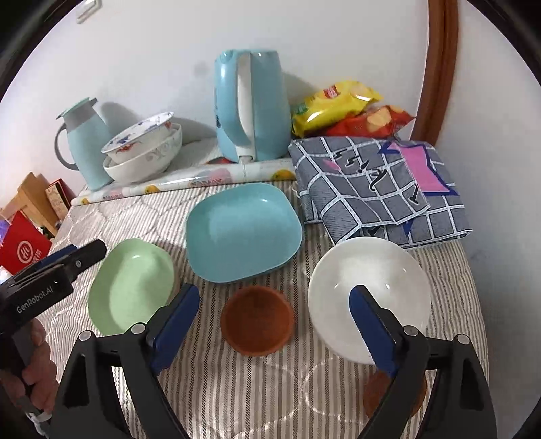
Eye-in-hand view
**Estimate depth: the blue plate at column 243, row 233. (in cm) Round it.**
28

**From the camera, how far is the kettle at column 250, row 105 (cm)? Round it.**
28

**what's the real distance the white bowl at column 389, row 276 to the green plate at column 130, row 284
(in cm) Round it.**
33

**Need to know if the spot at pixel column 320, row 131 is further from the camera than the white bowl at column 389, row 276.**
yes

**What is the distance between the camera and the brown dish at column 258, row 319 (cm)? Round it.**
20

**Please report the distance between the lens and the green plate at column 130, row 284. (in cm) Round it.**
23

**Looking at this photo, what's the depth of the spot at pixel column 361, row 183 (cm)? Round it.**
26

